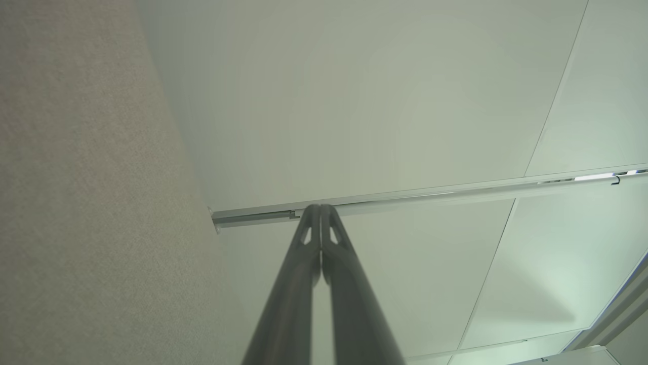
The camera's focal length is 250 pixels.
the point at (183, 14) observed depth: 484 millimetres.
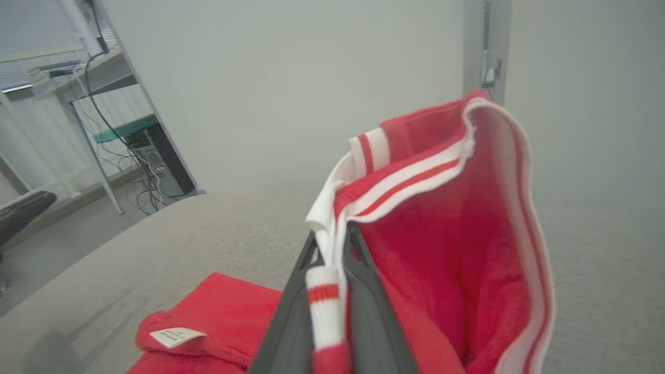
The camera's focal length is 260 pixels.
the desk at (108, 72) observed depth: 938 millimetres.
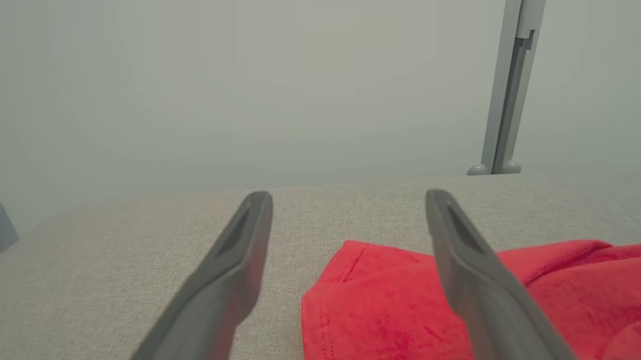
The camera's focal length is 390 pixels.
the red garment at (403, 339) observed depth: 223 millimetres.
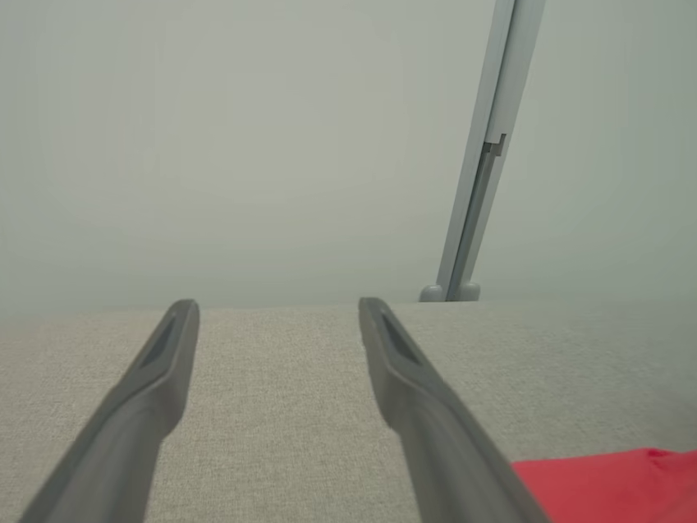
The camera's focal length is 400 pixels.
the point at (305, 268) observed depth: 675 millimetres.
